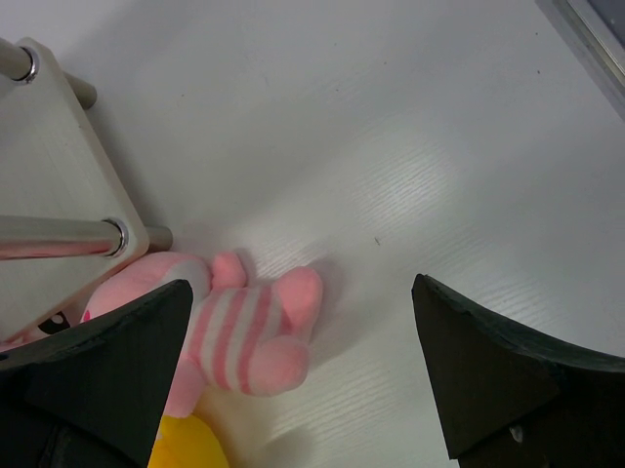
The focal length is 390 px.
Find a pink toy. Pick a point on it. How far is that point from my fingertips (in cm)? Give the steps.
Where the fingertips would meet: pixel (300, 286), depth ≈ 14.9 cm
Pink toy: pixel (248, 333), depth ≈ 26.0 cm
Ahead = object depth − fingertip depth = 26.0 − 14.9 = 11.1 cm
Right of the fingertips ≈ -3.9 cm
Down from the fingertips ≈ 4.6 cm
Total distance = √(ahead² + right² + down²) = √(11.1² + (-3.9)² + 4.6²) = 12.6 cm
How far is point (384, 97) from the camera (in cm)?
31.2
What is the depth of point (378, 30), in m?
0.314
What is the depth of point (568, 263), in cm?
28.4
